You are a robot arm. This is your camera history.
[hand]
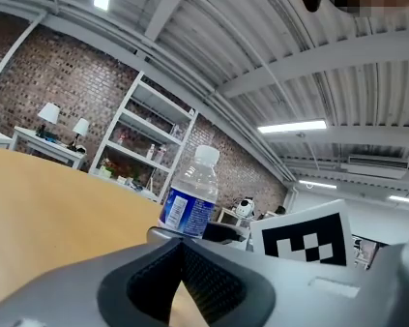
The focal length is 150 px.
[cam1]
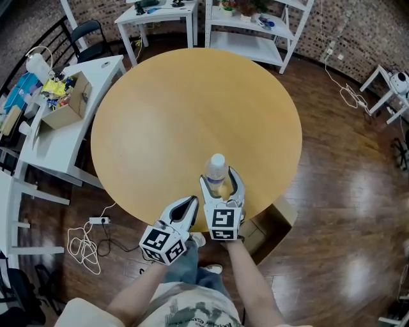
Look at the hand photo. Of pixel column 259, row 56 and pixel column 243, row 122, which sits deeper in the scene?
Pixel column 243, row 122
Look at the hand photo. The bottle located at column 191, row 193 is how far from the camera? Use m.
0.17 m
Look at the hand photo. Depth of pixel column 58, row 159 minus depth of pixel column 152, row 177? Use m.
-1.38 m
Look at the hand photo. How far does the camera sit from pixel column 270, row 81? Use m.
1.94 m
